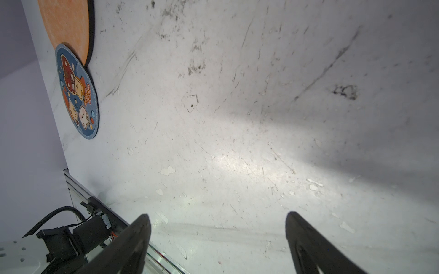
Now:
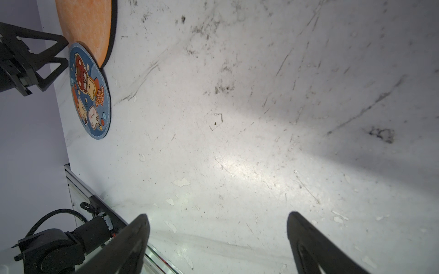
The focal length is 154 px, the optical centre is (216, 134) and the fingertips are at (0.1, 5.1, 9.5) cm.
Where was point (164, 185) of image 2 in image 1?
[153, 176]
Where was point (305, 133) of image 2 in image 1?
[274, 102]
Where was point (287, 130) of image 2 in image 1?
[257, 102]
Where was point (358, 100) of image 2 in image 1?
[319, 59]
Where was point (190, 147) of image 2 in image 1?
[171, 133]
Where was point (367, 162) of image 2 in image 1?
[334, 123]
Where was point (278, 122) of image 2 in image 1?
[248, 94]
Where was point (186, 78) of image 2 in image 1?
[162, 64]
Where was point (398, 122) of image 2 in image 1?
[359, 77]
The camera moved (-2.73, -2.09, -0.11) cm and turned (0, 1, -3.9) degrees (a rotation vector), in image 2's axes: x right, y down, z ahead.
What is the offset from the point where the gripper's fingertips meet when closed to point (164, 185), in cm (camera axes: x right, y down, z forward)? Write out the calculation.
Same point in image 1: (153, 176)
Lens distortion: small
Corrected for the turn = (153, 176) rotated by (0, -1, 3.9) degrees = (147, 172)
Parallax in x = 147 - 164 = -17 px
Pixels from centre = 147 - 216 = -69 px
Depth = (focal length * move right - pixels from centre * move ahead) / parallax = (154 * (-2.73) - (-69) * (-0.11)) / (-17) = (-420.42 - 7.59) / (-17) = -428.01 / (-17) = 25.2 cm
Right of the camera: about -8.5 cm
Down from the camera: about 7.7 cm
Offset = (right, down, depth) - fingertips = (-8.5, 7.7, 25.2) - (0.1, 5.1, 9.5) = (-8.6, 2.6, 15.7) cm
Between the fingers? no
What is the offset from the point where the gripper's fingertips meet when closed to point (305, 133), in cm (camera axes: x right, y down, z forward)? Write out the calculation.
Same point in image 1: (274, 102)
Lens distortion: small
Corrected for the turn = (274, 102) rotated by (0, -1, 3.9) degrees = (273, 106)
Parallax in x = 273 - 305 = -32 px
Pixels from centre = 273 - 216 = 57 px
Depth = (focal length * move right - pixels from centre * move ahead) / parallax = (154 * (-2.73) - 57 * (-0.11)) / (-32) = (-420.42 - (-6.27)) / (-32) = -414.15 / (-32) = 12.9 cm
Right of the camera = (x - centre x) * depth / focal length = (305 - 216) * 12.9 / 154 = 7.5 cm
Down from the camera = (y - centre y) * depth / focal length = (133 - 134) * 12.9 / 154 = -0.1 cm
Offset = (right, down, depth) - fingertips = (7.5, -0.1, 12.9) - (0.1, 5.1, 9.5) = (7.4, -5.2, 3.4) cm
Between the fingers? no
